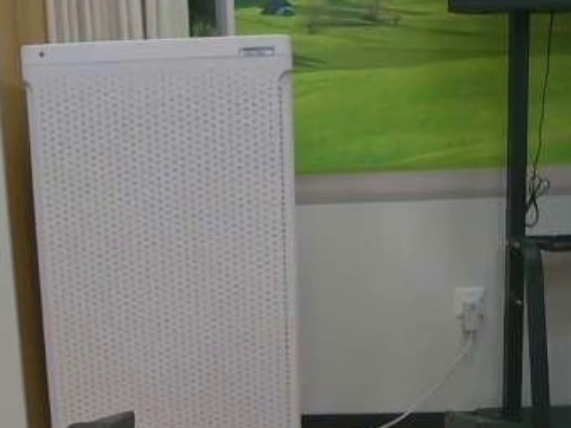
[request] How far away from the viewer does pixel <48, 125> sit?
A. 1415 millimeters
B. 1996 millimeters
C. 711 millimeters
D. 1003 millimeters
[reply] A
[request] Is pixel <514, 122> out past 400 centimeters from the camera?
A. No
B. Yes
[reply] A
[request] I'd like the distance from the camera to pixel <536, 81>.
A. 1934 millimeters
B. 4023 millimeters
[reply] A
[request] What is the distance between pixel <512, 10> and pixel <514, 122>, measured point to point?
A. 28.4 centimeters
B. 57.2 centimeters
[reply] A
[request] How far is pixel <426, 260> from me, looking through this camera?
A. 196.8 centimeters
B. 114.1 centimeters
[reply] A
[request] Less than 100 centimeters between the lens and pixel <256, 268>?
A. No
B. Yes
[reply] A
